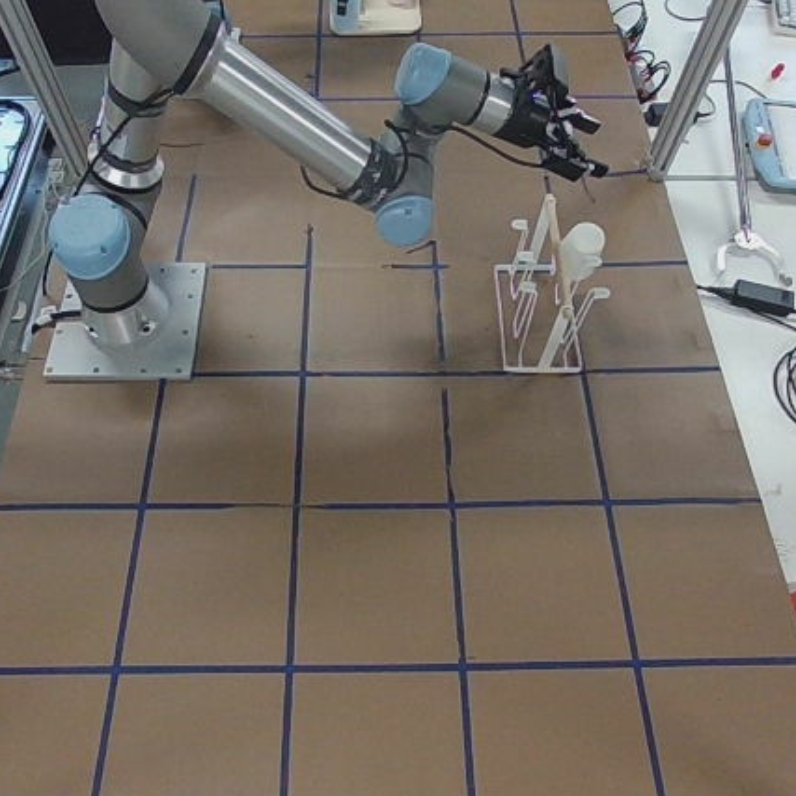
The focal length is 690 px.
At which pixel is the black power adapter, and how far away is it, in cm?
(761, 295), 132.8 cm
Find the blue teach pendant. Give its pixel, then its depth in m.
(787, 146), 1.519 m
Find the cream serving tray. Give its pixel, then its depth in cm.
(381, 15), 168.7 cm
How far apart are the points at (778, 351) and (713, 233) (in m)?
0.296
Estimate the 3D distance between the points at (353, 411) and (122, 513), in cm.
39.7
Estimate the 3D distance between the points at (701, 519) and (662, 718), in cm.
30.0
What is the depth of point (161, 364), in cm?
118.2
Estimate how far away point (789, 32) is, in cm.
175.9
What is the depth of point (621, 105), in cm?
152.1
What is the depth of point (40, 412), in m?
1.148
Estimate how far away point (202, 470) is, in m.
1.095
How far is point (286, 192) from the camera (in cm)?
139.7
